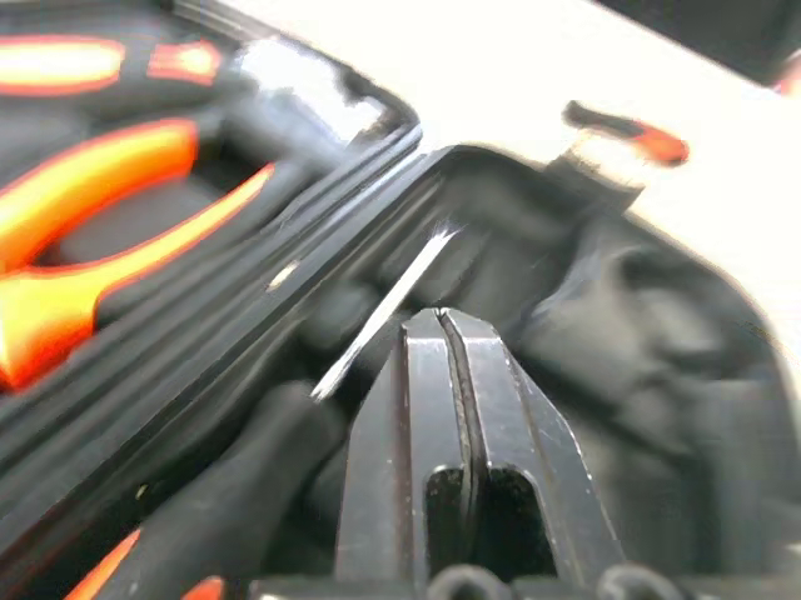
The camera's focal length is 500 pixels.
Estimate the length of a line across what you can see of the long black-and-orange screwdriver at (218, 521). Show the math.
True size ≈ 1.9 cm
Edges: (185, 487), (259, 562)
Size in the image = √((259 − 185)² + (562 − 487)²) = 105 px
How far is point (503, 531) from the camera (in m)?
0.059
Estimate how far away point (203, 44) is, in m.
0.192
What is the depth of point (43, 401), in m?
0.085
